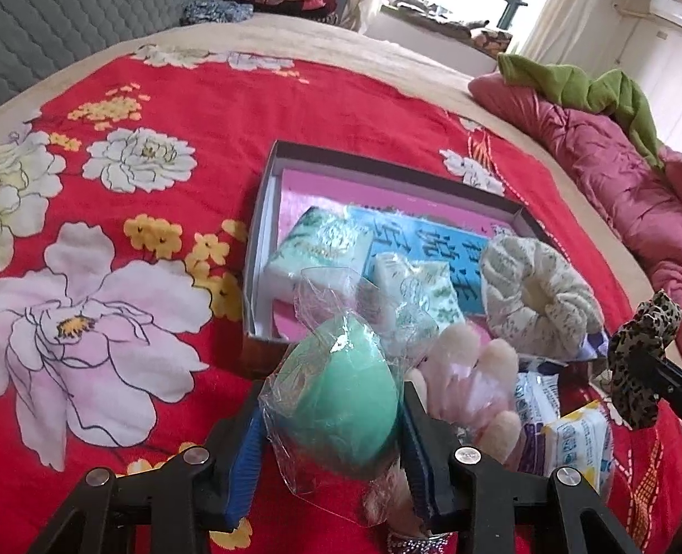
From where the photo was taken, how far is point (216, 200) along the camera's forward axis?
25.5 centimetres

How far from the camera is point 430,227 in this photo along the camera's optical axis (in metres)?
0.33

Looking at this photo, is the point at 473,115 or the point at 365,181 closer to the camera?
the point at 365,181

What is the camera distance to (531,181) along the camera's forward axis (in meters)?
0.54

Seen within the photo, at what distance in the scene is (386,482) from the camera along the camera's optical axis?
107 mm

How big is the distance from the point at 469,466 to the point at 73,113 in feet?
1.51

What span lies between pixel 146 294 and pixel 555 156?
1.10m

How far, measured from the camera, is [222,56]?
19.88 inches

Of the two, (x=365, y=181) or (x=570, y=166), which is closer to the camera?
(x=365, y=181)

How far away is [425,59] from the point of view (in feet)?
4.43

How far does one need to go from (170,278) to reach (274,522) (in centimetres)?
15.3

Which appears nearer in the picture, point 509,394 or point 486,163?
point 509,394

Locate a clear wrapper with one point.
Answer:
(339, 404)

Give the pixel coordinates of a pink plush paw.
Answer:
(470,382)

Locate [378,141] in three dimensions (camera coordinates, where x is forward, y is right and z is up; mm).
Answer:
(431, 49, 180)

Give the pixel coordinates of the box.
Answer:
(253, 276)

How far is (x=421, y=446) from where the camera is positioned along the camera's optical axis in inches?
3.27

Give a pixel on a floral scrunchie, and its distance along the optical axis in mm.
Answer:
(532,298), 242 mm

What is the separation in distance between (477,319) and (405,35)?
2.91m

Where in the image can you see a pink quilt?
(677,231)

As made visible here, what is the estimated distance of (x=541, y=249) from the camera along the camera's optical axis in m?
0.24

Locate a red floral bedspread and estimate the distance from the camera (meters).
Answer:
(80, 309), 0.158 meters

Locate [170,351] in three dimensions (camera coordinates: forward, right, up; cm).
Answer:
(15.4, -8.5, -3.6)
